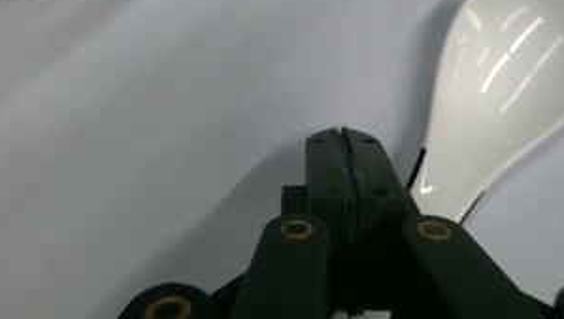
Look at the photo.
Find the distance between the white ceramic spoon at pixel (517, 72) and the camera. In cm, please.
10.4 cm.
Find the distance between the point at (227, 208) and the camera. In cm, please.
11.6 cm.
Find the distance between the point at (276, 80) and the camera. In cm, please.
12.4 cm.
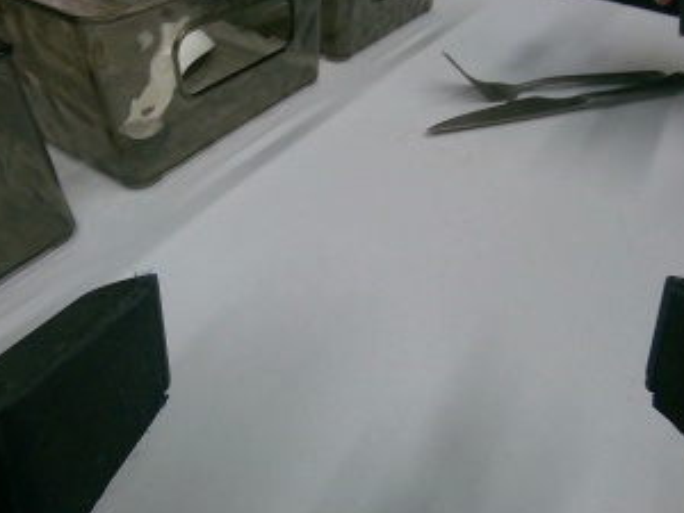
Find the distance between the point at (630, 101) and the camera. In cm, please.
33.1 cm.
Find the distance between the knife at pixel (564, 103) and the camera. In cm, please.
31.6 cm.
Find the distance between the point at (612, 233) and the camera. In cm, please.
23.5 cm.
